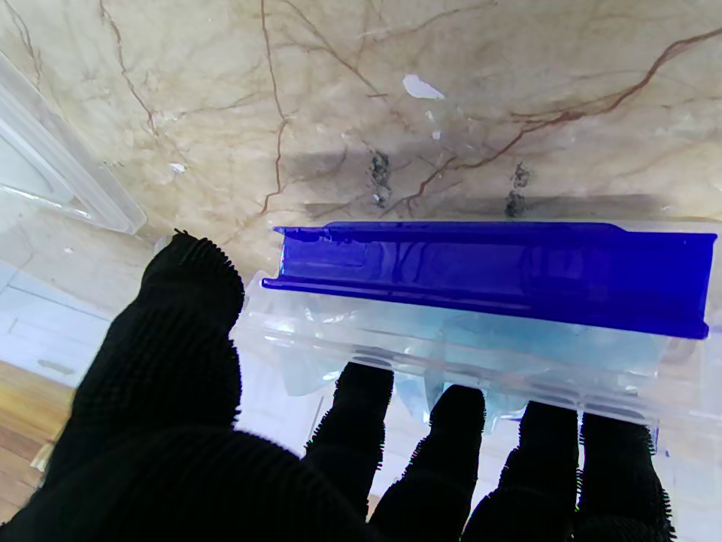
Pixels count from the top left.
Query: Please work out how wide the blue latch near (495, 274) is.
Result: ~2.8 cm.
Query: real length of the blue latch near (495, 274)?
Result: ~14.1 cm.
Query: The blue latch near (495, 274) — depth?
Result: ~12.2 cm.
